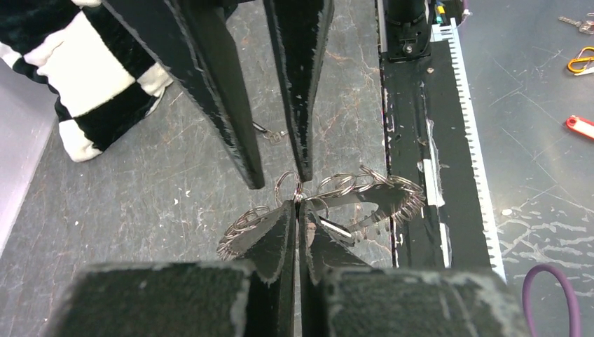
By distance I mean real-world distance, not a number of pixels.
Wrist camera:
line length the spot at column 193, row 187 to the spot at column 344, row 29 ... 40 cm.
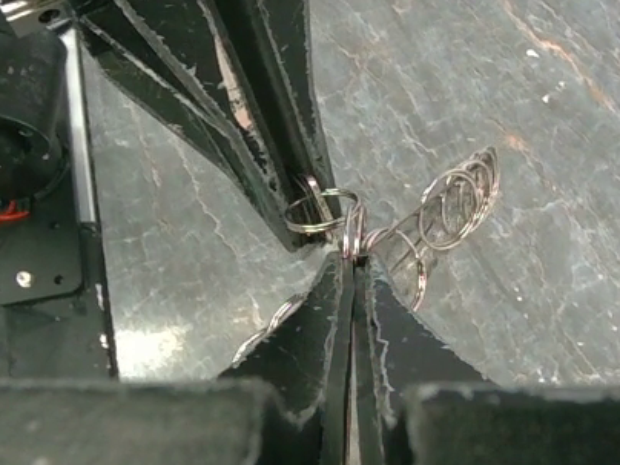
line length the spot at column 341, row 315 to the spot at column 565, row 229 ... 46 cm.
